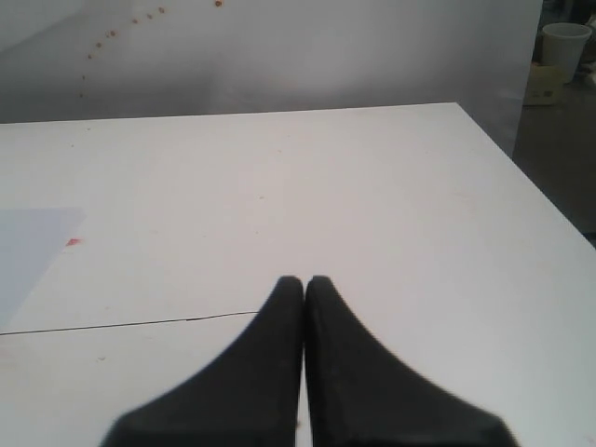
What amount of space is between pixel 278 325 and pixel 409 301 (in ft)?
0.947

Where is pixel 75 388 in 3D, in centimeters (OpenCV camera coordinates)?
(-14.3, 12.0, 30.0)

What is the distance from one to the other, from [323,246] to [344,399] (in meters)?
0.352

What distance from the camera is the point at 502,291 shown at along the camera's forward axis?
364 mm

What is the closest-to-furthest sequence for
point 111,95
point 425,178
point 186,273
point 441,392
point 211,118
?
1. point 441,392
2. point 186,273
3. point 425,178
4. point 211,118
5. point 111,95

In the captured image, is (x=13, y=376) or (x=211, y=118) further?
(x=211, y=118)

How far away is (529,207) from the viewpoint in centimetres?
46.0

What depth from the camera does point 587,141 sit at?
189.1cm

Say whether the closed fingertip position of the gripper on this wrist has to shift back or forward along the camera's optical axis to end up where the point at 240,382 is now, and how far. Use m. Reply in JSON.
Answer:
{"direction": "back", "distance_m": 0.053}

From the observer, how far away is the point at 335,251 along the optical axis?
407mm

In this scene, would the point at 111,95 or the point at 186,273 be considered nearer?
the point at 186,273

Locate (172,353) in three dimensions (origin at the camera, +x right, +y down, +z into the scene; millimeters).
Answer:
(-86, 105, 321)

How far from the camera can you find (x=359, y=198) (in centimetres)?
47.6

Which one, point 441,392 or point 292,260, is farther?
point 292,260

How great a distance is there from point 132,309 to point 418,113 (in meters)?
0.473

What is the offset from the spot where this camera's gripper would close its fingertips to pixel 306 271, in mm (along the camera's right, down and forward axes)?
(7, 24, 267)

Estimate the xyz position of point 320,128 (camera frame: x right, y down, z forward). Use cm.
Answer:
(3.2, -10.2, 62.2)

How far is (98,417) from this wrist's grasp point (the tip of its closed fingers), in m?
0.226

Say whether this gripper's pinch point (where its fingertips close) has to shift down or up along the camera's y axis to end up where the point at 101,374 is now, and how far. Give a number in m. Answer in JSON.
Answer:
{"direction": "down", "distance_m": 0.081}

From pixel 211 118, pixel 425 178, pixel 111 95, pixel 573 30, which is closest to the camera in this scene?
pixel 425 178

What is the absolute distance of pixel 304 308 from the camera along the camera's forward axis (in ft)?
0.322

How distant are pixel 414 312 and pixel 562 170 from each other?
1.627 meters

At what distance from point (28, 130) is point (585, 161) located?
183.4 cm

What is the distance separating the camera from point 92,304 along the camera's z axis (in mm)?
361

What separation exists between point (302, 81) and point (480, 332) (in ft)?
1.586

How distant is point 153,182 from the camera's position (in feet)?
1.669

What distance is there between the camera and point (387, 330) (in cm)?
33.4
